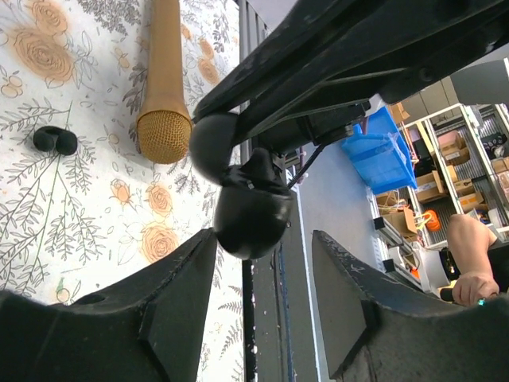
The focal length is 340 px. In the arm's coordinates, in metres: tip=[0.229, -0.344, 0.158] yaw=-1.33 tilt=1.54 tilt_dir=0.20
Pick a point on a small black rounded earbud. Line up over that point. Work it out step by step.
Small black rounded earbud: pixel (51, 138)
Spot straight below the gripper: (84, 304)
Offset right in the picture ≈ -0.064 m
Offset up in the picture ≈ 0.093 m
Picture right, in the arm's axes = (cos(yaw), sin(yaw)) = (cos(-1.33), sin(-1.33)) = (0.238, -0.971)
Picture up, in the arm's axes = (-sin(yaw), cos(yaw)) = (0.971, 0.238)
Move = offset right · picture right + offset up · picture up = -0.064 · (0.238, -0.971) + 0.093 · (0.971, 0.238) = (0.075, 0.084) m
Goal = tip + move = (0.229, -0.344) + (0.075, 0.084) = (0.304, -0.260) m
Distance to move = √(0.075² + 0.084²) = 0.113 m
Lined up to begin with (within 0.02 m)? 0.113 ≥ 0.02, so no
